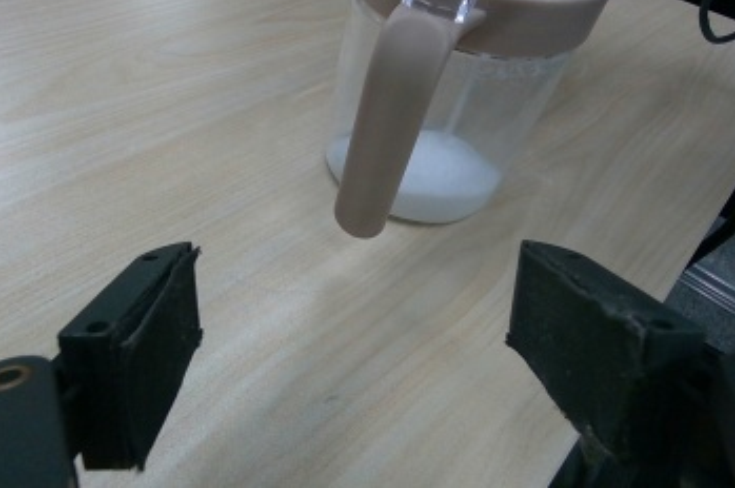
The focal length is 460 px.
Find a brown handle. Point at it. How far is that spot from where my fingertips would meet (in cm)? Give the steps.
Where the fingertips would meet: pixel (359, 266), depth: about 11.4 cm
Brown handle: pixel (418, 36), depth: about 11.1 cm
Ahead = object depth - fingertip depth = 11.1 - 11.4 = -0.3 cm
Right of the fingertips: about 1.4 cm
Down from the fingertips: about -5.6 cm
Total distance = sqrt(ahead^2 + right^2 + down^2) = sqrt((-0.3)^2 + 1.4^2 + (-5.6)^2) = 5.8 cm
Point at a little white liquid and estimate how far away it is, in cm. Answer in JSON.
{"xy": [451, 177], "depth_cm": 17.1}
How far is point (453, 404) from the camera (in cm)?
14.3
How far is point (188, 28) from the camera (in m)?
0.272
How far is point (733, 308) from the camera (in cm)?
95.4
